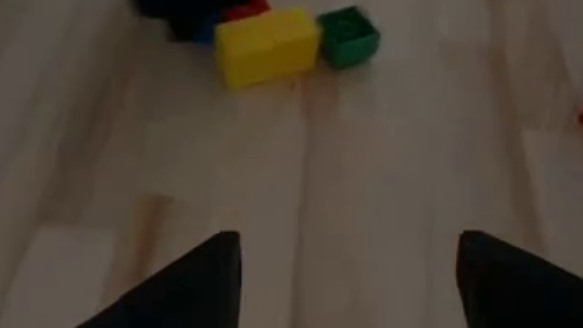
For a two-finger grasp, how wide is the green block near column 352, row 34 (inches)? 1.5
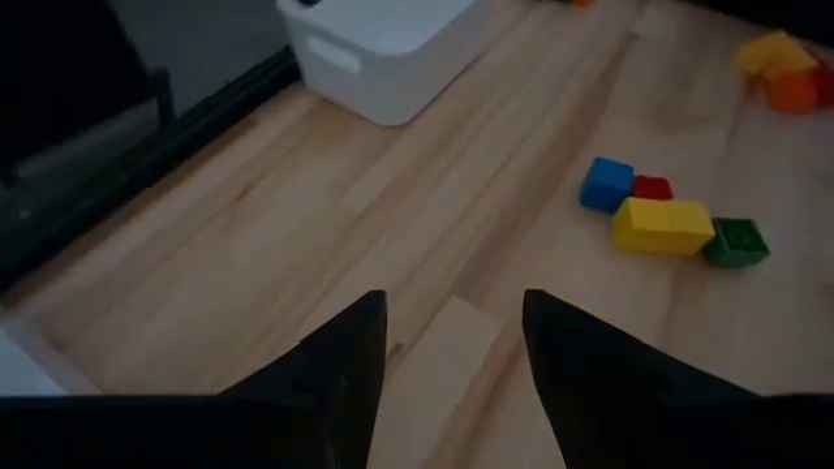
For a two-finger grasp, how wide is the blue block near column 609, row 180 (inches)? 1.4
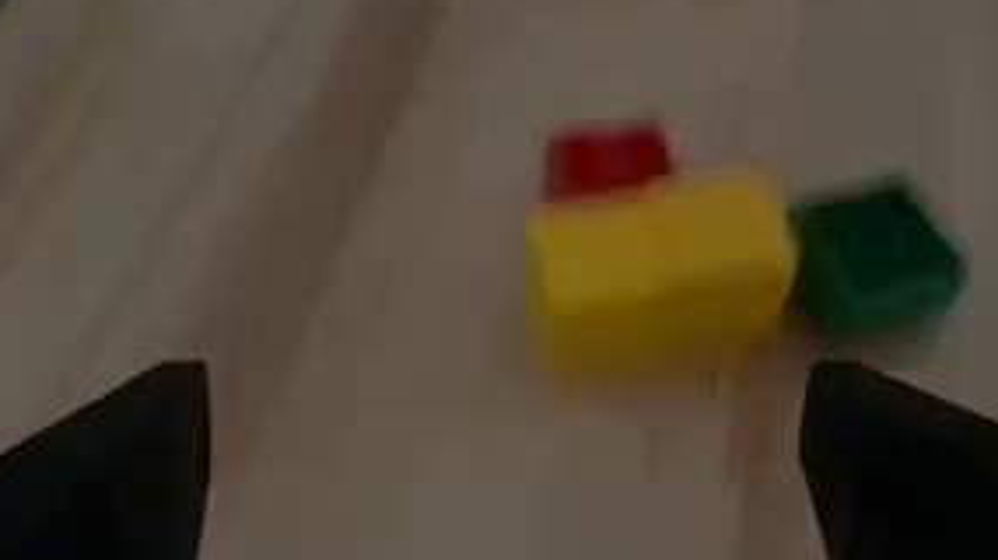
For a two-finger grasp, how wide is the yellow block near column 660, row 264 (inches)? 1.7
